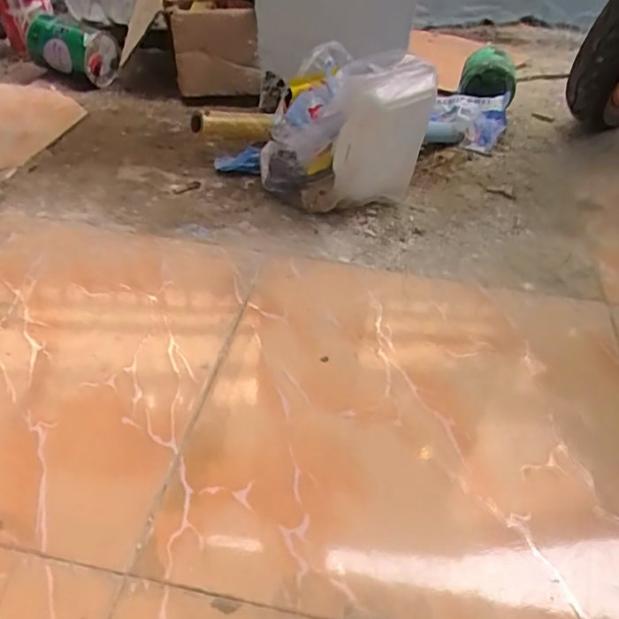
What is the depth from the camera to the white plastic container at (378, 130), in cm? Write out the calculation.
Edges: (405, 54), (360, 205)
Real size parallel to the image plane ≈ 20.6 cm
Size in pixels = √((405 − 360)² + (205 − 54)²) = 158 px
Focal length ≈ 570 px
Depth = focal length × real size / size in pixels = 570 × 20.6 / 158 = 74.3 cm
